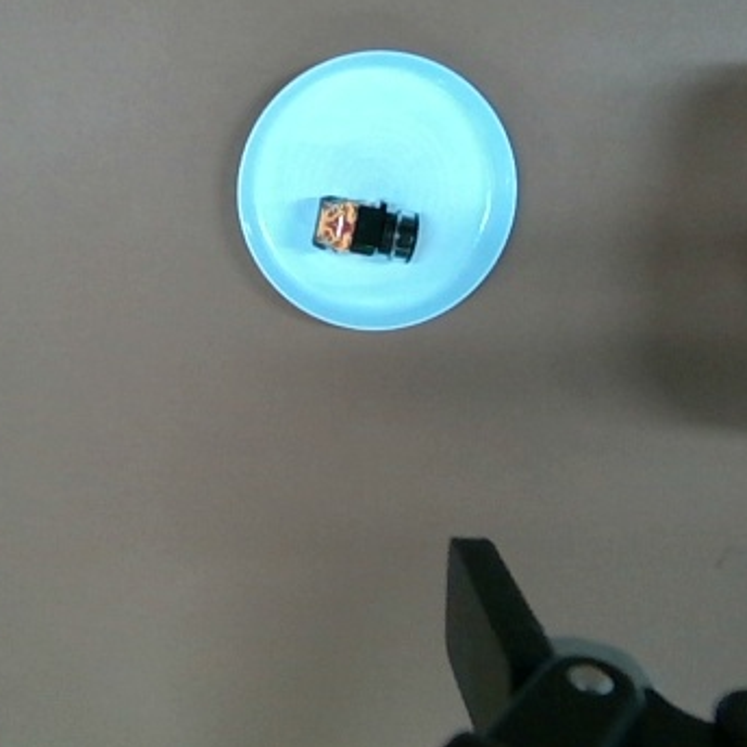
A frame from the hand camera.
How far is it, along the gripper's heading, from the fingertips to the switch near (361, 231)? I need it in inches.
15.5 inches

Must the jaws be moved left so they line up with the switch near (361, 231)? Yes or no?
No

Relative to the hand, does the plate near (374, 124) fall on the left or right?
Right

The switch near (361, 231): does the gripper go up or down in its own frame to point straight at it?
Up

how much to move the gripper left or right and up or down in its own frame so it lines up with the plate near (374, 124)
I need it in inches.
Right 3.6 inches, up 4.8 inches

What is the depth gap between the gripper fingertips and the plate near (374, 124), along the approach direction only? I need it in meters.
0.419 meters

